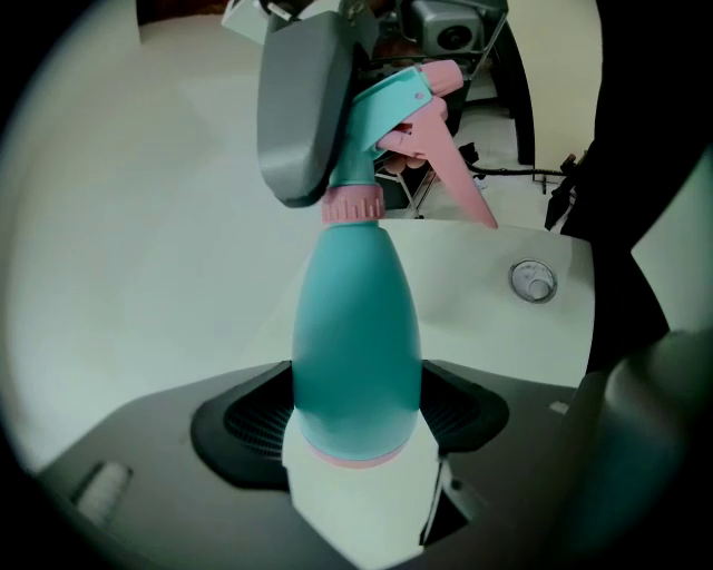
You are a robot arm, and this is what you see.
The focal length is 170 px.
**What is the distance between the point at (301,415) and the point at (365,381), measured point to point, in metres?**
about 0.040 m

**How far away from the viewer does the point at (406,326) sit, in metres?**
about 0.065 m

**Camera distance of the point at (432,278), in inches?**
about 9.7 in

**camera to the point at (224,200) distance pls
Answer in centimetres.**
about 65.0 cm

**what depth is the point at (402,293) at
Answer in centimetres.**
about 6.6 cm

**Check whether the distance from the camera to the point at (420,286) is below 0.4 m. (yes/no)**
yes

